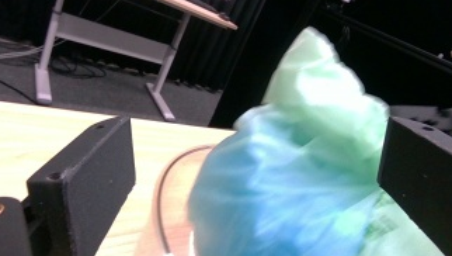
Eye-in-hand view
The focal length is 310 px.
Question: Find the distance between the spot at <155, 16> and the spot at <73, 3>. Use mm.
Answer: It's about 533 mm.

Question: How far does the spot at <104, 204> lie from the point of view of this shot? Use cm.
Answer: 7.8 cm from the camera.

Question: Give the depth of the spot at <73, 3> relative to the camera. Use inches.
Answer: About 75.4 in from the camera.

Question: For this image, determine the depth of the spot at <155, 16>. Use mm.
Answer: Estimated at 2185 mm.

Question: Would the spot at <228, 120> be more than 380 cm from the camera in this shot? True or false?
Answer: False

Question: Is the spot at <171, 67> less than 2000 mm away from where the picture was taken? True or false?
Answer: False

